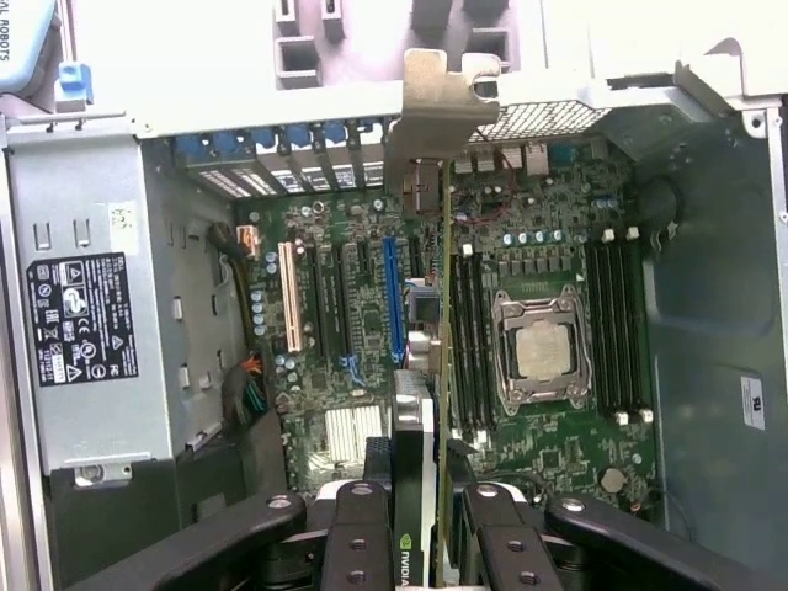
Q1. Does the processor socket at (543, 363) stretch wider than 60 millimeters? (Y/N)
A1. Y

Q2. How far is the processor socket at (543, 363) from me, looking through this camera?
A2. 390 millimeters

